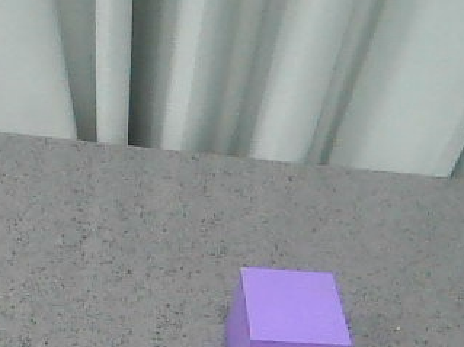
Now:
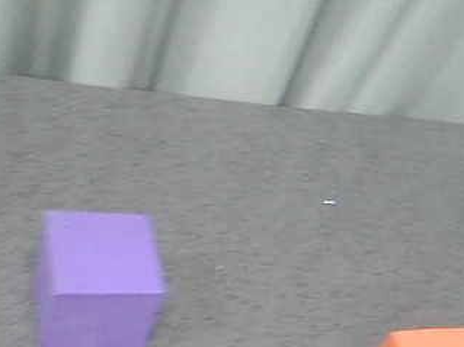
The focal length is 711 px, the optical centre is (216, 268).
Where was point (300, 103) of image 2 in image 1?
out of view
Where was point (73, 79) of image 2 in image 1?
[255, 154]
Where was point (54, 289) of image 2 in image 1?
[252, 335]
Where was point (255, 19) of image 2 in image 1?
[431, 96]
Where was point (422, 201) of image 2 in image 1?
out of view
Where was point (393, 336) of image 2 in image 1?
out of view
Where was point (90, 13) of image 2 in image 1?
[276, 96]
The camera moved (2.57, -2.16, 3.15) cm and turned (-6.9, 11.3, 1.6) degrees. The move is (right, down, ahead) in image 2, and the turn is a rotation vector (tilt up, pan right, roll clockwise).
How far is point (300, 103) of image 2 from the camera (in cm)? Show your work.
Same point in image 1: out of view, so can't triangulate
Depth ≈ 67.4 cm
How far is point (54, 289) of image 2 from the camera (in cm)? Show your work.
Same point in image 1: (252, 335)
Lens distortion: small
Without the rotation = (252, 335) rotated by (6.9, -11.3, -1.6) degrees = (112, 250)
Disparity in x = 112 - 54 = 58 px
Pixels from centre = 112 - 216 = -104 px
Depth = (focal length · move right - pixels from centre · move ahead) / disparity = (711 · 2.57 - (-104) · 3.15) / 58 = (1827.27 - (-327.6)) / 58 = 2154.87 / 58 = 37.2 cm
